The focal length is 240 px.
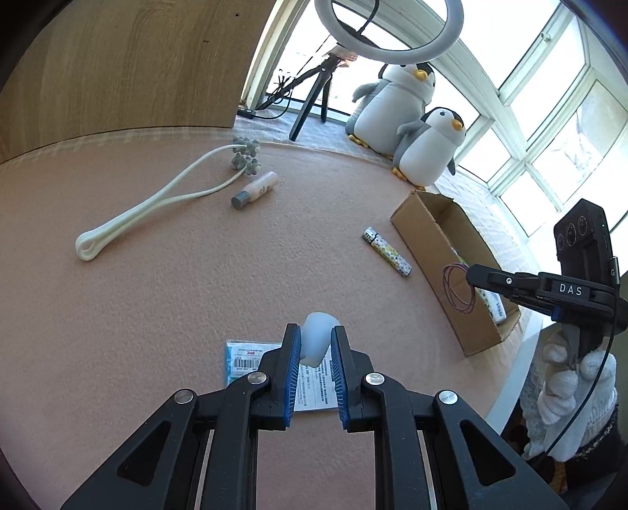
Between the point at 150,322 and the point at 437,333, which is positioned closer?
the point at 150,322

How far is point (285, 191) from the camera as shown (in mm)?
307

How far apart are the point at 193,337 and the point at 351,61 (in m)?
0.54

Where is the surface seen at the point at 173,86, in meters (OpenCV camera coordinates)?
(-0.219, -0.280, 0.245)

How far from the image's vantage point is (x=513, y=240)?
0.89 m

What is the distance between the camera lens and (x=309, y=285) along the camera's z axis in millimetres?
240

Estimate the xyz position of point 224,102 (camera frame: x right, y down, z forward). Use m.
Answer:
(-0.150, -0.273, 0.311)

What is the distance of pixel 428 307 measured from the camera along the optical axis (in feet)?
0.98

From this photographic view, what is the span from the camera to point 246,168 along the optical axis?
0.28 m

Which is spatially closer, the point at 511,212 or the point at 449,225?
the point at 449,225

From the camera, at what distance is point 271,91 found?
40.1cm

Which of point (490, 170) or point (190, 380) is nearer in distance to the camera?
point (190, 380)

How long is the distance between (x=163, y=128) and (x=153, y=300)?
301mm

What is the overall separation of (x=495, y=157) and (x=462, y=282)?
137.2 cm

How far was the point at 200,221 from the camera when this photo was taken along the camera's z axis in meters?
0.23

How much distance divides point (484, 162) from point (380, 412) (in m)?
1.56

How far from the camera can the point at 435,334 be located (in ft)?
0.91
